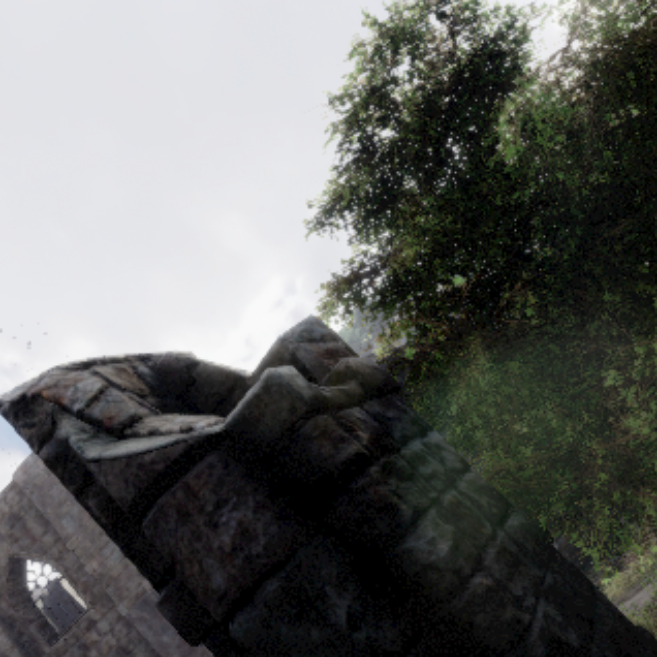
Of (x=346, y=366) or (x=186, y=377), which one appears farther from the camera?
(x=186, y=377)

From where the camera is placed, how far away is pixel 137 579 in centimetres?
2050

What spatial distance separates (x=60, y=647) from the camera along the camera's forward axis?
2088 cm

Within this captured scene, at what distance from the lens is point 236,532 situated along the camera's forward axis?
281 cm

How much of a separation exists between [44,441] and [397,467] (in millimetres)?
1878

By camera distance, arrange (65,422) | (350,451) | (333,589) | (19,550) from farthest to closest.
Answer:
1. (19,550)
2. (65,422)
3. (350,451)
4. (333,589)

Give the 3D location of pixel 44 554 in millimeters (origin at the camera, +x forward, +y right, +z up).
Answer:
(21670, -9201, -7435)

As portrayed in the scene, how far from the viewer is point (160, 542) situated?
2.97 metres

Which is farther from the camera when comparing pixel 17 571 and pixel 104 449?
pixel 17 571

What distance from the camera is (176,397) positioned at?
4.52 m

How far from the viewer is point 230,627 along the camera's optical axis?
2.95m

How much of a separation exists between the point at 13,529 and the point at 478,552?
22.8 metres

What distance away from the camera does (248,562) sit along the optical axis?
9.06 ft

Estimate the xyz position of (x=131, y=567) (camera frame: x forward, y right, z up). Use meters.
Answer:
(20.63, -6.16, -7.54)

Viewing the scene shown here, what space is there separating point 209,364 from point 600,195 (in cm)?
326

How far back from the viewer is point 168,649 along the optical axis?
19827 millimetres

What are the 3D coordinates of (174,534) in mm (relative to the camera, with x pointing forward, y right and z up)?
(2911, -677, -918)

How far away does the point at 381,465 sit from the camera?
9.93 feet

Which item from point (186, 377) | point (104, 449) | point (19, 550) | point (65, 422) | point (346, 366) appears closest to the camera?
point (104, 449)

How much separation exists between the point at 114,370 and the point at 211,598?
1880 mm

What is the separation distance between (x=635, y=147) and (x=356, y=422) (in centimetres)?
359

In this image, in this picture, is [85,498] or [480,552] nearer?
[480,552]

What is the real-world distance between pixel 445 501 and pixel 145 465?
1.43 metres
